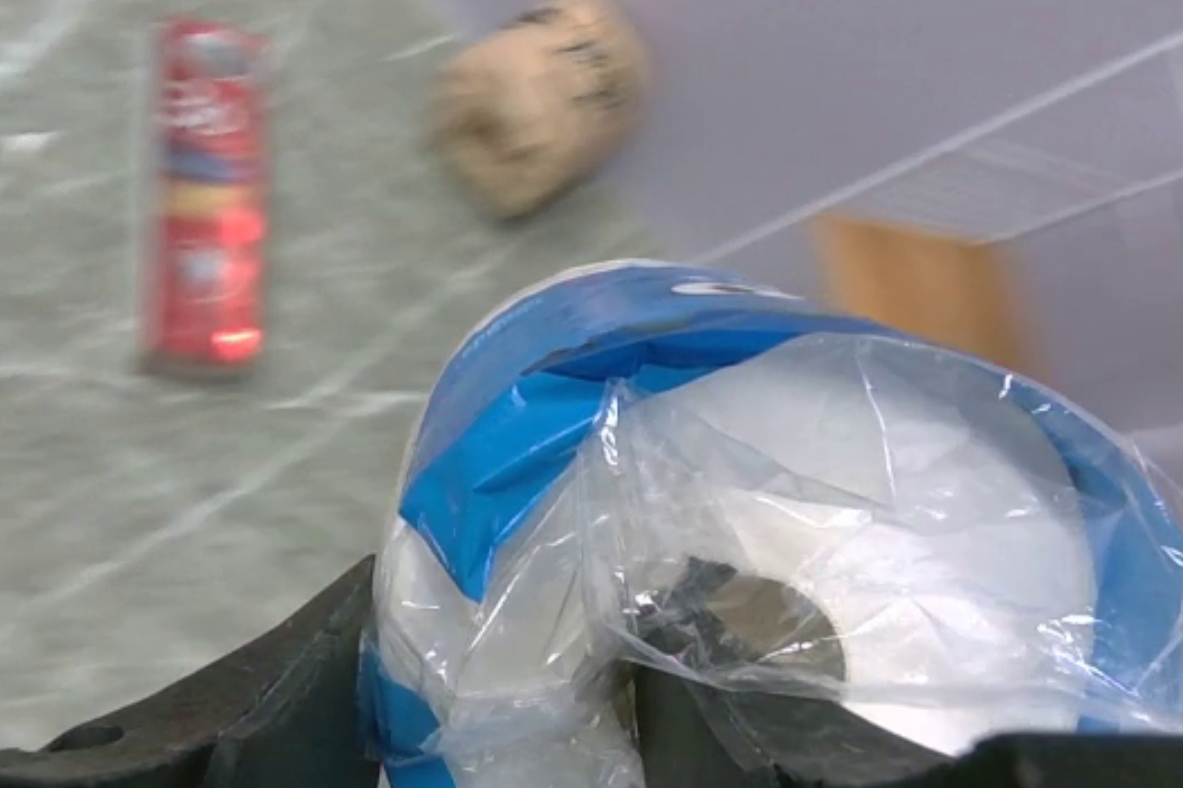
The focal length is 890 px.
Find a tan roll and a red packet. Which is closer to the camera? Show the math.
Tan roll: at (539, 97), depth ~ 53.6 cm
Red packet: at (209, 131), depth ~ 47.9 cm
Compare the depths: 47.9 < 53.6
Closer: red packet
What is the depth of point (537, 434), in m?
0.111
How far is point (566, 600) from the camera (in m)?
0.112
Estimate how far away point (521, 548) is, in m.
0.112
